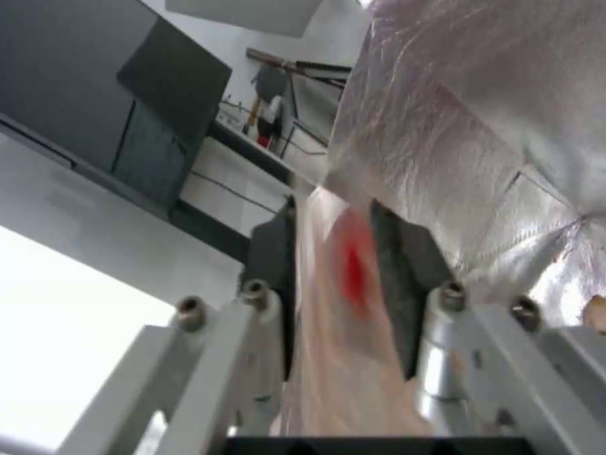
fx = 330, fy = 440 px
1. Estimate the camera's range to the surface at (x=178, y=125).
86 cm
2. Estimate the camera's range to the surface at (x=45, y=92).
63 cm
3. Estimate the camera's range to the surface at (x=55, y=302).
72 cm
